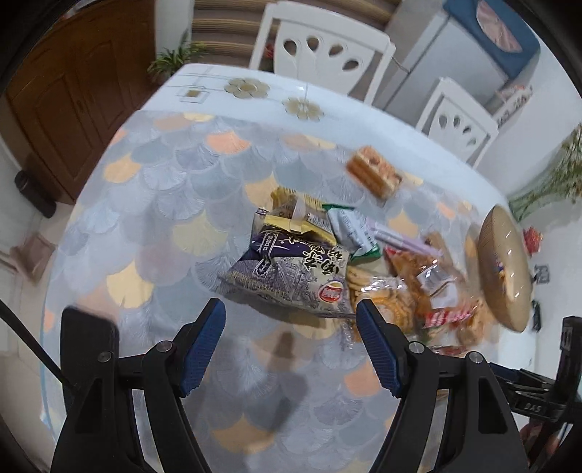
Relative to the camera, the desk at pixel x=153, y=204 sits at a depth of 210 millimetres.
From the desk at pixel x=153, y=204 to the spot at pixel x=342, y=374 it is 271 millimetres.
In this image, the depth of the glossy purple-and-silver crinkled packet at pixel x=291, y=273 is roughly 172 millimetres.
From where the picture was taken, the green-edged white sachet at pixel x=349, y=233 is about 224 millimetres away.
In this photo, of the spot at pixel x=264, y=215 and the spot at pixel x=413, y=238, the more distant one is the spot at pixel x=413, y=238.
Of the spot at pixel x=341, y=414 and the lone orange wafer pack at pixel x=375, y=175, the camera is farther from the lone orange wafer pack at pixel x=375, y=175.
